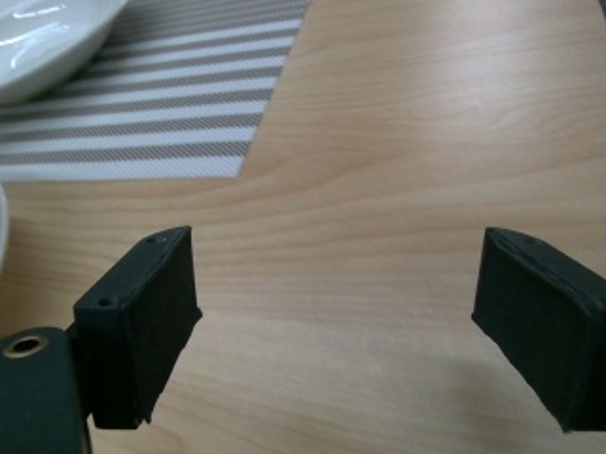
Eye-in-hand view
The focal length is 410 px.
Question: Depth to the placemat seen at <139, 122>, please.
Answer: The placemat seen at <139, 122> has a depth from the camera of 25.7 centimeters.

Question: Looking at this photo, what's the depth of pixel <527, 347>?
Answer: The camera sees pixel <527, 347> at a depth of 8.0 centimeters.

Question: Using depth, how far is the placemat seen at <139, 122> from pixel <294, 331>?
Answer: The 3D distance between the placemat seen at <139, 122> and pixel <294, 331> comes to 18.0 centimeters.

